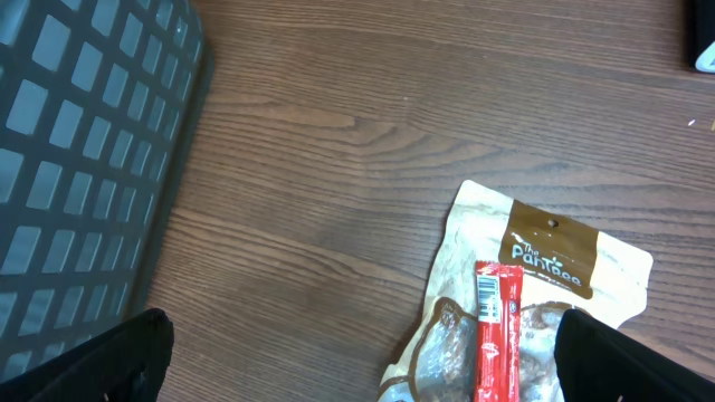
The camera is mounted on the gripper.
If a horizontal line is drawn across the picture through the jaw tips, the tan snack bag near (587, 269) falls above it.
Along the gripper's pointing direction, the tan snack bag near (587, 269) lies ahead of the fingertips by 0.151 m.
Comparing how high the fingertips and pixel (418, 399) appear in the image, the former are higher.
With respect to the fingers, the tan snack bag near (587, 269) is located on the right.
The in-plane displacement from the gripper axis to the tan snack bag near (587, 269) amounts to 0.171 m to the right and 0.093 m down.
